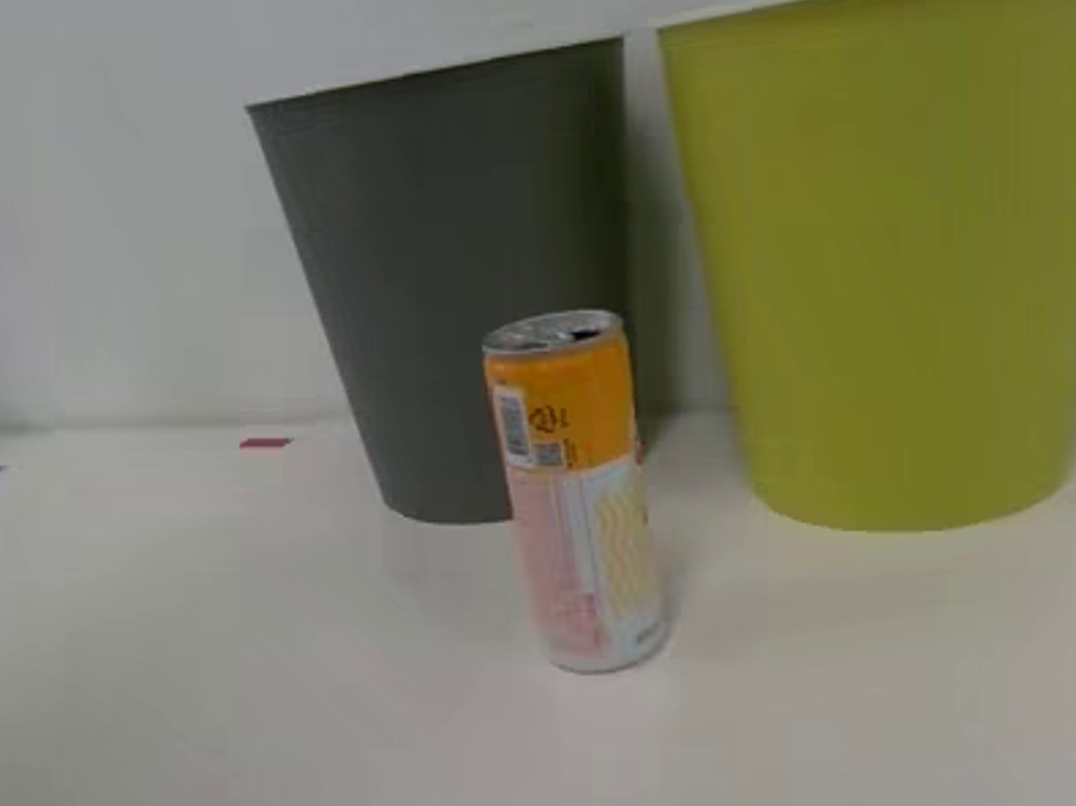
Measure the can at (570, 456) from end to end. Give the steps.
Real size ≈ 14.1 cm
Opposite edges: (549, 313), (603, 671)
Size in the image = √((603 − 549)² + (671 − 313)²) = 362 px
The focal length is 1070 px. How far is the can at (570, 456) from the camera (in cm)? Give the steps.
Distance from the camera = focal length × real size ÷ size in the image = 1070 × 14.1 ÷ 362 = 41.7 cm
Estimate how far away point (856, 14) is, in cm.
37.9
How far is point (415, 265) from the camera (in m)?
0.508
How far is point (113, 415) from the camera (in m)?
0.892
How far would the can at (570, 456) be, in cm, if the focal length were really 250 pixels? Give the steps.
Distance from the camera = focal length × real size ÷ size in the image = 250 × 14.1 ÷ 362 = 9.7 cm
